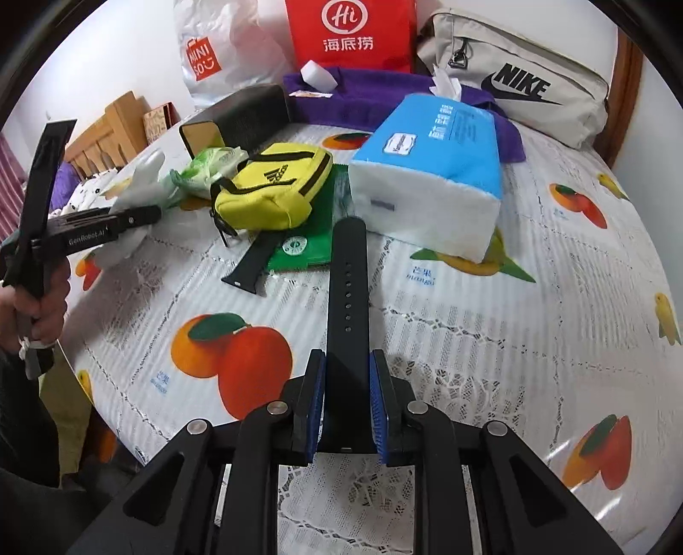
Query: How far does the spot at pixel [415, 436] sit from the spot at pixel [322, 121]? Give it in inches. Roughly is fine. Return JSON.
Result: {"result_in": 13}
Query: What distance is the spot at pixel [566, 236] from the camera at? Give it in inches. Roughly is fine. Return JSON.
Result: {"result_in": 6}
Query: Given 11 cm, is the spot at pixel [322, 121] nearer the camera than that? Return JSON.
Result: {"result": false}
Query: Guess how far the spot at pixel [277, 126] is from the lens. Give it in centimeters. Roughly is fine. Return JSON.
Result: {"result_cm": 27}
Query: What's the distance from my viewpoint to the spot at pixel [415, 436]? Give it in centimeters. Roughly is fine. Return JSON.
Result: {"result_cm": 7}
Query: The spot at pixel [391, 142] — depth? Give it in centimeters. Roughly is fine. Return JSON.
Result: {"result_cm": 14}
